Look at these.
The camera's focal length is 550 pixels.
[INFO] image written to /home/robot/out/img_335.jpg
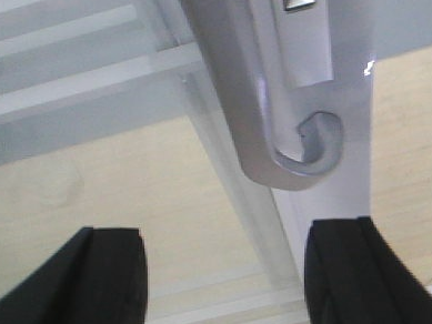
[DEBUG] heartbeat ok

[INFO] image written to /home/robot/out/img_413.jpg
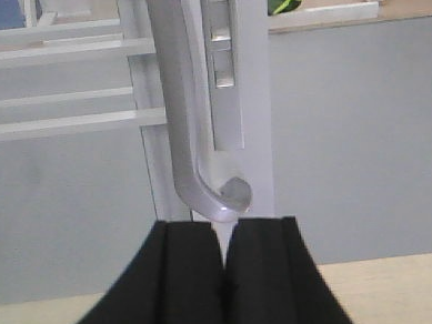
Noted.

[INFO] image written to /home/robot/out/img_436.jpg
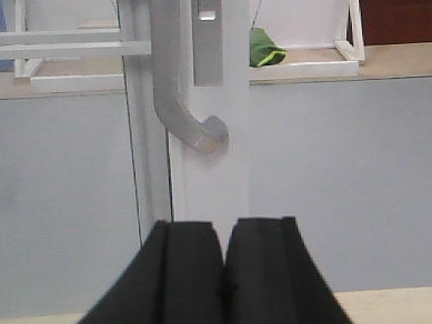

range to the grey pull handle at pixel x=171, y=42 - 43.9 cm
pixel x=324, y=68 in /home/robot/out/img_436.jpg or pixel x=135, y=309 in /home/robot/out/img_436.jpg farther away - pixel x=324, y=68 in /home/robot/out/img_436.jpg
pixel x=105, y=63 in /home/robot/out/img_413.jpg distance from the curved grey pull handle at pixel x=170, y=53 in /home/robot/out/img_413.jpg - 8.7 cm
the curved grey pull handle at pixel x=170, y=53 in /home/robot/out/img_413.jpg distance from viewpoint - 38.3 cm
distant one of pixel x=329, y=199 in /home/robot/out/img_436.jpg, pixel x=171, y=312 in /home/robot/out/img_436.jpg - pixel x=329, y=199 in /home/robot/out/img_436.jpg
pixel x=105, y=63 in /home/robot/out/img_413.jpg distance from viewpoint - 44.7 cm
